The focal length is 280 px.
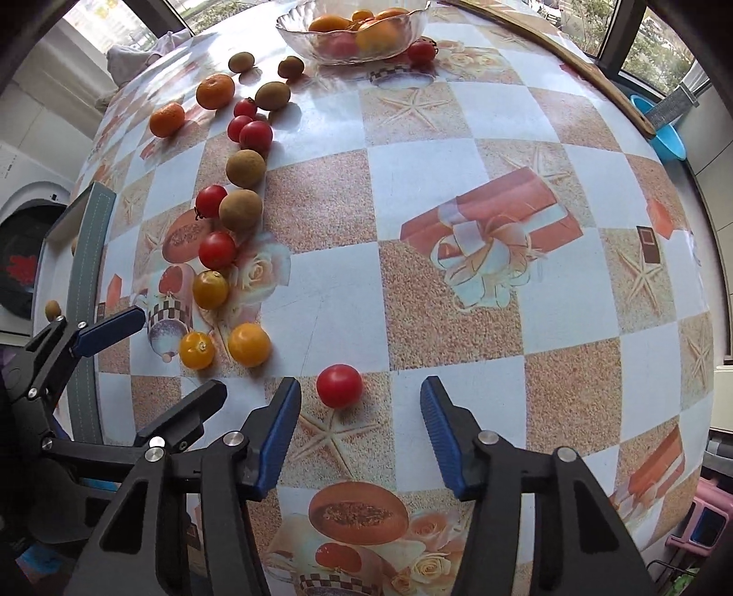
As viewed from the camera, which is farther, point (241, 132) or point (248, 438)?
point (241, 132)

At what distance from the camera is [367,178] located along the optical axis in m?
0.145

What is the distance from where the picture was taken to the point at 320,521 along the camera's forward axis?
0.399ft

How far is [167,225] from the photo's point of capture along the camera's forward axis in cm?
17.2

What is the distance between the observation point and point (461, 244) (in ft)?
0.426

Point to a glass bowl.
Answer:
(352,37)

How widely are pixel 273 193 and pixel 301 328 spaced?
8.5cm

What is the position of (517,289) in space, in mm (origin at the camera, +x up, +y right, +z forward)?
(12, 77, 122)

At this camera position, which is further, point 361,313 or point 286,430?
point 361,313

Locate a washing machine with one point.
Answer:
(23, 256)

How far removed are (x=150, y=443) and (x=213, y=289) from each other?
8.6 cm

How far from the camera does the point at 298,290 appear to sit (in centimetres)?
14.3

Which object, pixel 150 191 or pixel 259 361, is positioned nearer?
pixel 259 361

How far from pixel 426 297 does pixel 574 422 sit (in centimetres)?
10.4

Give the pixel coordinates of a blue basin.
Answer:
(666, 131)

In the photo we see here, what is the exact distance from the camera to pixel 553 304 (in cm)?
11.7

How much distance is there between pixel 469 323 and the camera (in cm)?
12.5

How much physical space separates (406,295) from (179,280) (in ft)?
0.483

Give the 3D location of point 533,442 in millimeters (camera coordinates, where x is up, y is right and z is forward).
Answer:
(-64, 86, 109)

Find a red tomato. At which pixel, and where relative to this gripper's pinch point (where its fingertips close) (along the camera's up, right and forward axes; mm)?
[339, 385], offset (5, -10, -11)

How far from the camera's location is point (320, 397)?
0.396 feet
